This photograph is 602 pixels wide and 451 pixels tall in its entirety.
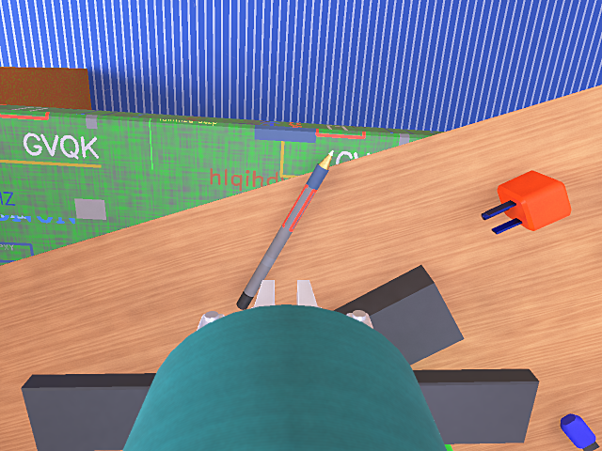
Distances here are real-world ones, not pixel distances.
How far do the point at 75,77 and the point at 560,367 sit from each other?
94.2 cm

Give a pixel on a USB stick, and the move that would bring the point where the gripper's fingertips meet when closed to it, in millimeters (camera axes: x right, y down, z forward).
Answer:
(578, 432), offset (226, 136, 159)

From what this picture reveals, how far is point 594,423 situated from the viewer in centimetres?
34.3

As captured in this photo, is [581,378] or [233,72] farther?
[233,72]

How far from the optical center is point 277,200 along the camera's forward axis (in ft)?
0.88

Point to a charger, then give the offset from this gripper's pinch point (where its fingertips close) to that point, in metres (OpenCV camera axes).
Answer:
[530, 202], offset (0.137, -0.041, 0.065)

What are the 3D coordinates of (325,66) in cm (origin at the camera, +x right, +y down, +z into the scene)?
(5.5, -35.0, 92.4)

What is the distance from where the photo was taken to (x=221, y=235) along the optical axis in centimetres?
27.5

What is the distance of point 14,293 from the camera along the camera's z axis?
28.3cm

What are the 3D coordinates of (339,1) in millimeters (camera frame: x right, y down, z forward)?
(80, -470, 881)

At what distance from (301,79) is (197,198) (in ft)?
2.41

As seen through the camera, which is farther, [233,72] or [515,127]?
[233,72]

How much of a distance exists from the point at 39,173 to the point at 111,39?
767 mm

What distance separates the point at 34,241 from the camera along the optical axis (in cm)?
27.1

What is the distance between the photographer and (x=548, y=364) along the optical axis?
1.053ft

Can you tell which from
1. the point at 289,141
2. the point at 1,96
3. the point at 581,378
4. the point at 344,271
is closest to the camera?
the point at 289,141

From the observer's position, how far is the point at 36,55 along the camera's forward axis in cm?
89.4

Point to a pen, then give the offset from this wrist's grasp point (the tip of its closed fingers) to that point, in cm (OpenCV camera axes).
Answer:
(285,231), offset (-0.4, -2.4, 9.4)

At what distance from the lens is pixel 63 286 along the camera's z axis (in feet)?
0.93

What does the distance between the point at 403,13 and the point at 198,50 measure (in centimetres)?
44.4
